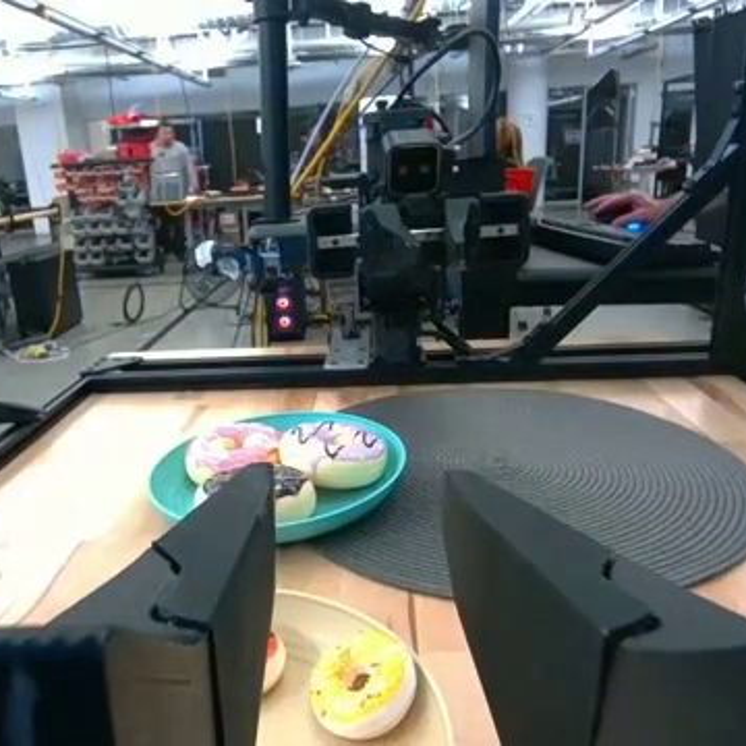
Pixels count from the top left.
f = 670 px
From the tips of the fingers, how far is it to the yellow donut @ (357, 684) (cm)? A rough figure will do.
21 cm
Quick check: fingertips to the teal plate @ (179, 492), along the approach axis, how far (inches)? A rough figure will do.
13 in
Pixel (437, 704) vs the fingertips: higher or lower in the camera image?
lower
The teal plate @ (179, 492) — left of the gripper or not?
yep
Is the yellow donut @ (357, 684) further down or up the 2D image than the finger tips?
down
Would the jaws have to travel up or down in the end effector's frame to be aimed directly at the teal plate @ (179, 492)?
down
